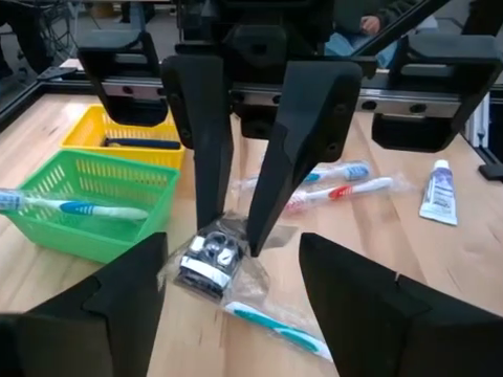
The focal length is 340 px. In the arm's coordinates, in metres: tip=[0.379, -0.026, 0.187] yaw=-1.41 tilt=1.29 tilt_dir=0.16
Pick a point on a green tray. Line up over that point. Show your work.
Green tray: pixel (103, 179)
Going straight down, the gripper lands at: (236, 250)
Gap right in the picture ~ -0.131 m
Gap up in the picture ~ 0.257 m
Picture right, in the arm's axes = (cos(yaw), sin(yaw)) = (cos(-1.41), sin(-1.41)) = (0.160, -0.987)
Picture up, in the arm's axes = (-sin(yaw), cos(yaw)) = (0.987, 0.160)
Move = gap right * picture right + gap up * picture up = -0.131 * (0.160, -0.987) + 0.257 * (0.987, 0.160) = (0.233, 0.170) m
New position = tip + move = (0.379, -0.026) + (0.233, 0.170) = (0.612, 0.144) m
Length of the move = sqrt(0.233**2 + 0.170**2) = 0.288 m
Lined up before moving (within 0.02 m)? 0.288 >= 0.02, so no
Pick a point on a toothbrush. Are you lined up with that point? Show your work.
Toothbrush: pixel (297, 338)
Going straight down, the gripper lands at: (236, 250)
Gap right in the picture ~ 0.065 m
Gap up in the picture ~ 0.077 m (as if seen from straight overhead; perspective puts the point's pixel below the landing spot)
Picture right, in the arm's axes = (cos(yaw), sin(yaw)) = (cos(-1.41), sin(-1.41)) = (0.160, -0.987)
Picture up, in the arm's axes = (-sin(yaw), cos(yaw)) = (0.987, 0.160)
Move = gap right * picture right + gap up * picture up = 0.065 * (0.160, -0.987) + 0.077 * (0.987, 0.160) = (0.086, -0.052) m
New position = tip + move = (0.379, -0.026) + (0.086, -0.052) = (0.465, -0.078) m
Length of the move = sqrt(0.086**2 + (-0.052)**2) = 0.100 m
Lined up (within 0.02 m)? 0.100 >= 0.02, so no
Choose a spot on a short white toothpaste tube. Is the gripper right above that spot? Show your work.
Short white toothpaste tube: pixel (438, 204)
Going straight down, the gripper lands at: (236, 250)
Gap right in the picture ~ 0.260 m
Gap up in the picture ~ 0.230 m
Picture right, in the arm's axes = (cos(yaw), sin(yaw)) = (cos(-1.41), sin(-1.41)) = (0.160, -0.987)
Picture up, in the arm's axes = (-sin(yaw), cos(yaw)) = (0.987, 0.160)
Move = gap right * picture right + gap up * picture up = 0.260 * (0.160, -0.987) + 0.230 * (0.987, 0.160) = (0.269, -0.220) m
New position = tip + move = (0.379, -0.026) + (0.269, -0.220) = (0.648, -0.246) m
Length of the move = sqrt(0.269**2 + (-0.220)**2) = 0.348 m
Lined up (within 0.02 m)? 0.348 >= 0.02, so no
